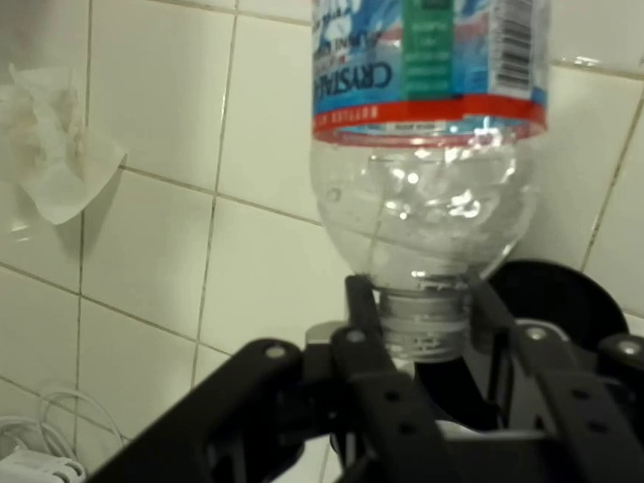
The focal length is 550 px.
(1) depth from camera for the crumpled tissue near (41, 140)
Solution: ~367 mm
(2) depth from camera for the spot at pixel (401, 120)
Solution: ~136 mm
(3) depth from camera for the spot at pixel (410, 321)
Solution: ~152 mm
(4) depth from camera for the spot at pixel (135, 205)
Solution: ~384 mm
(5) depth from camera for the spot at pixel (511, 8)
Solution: ~132 mm
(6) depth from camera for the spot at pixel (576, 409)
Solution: ~94 mm
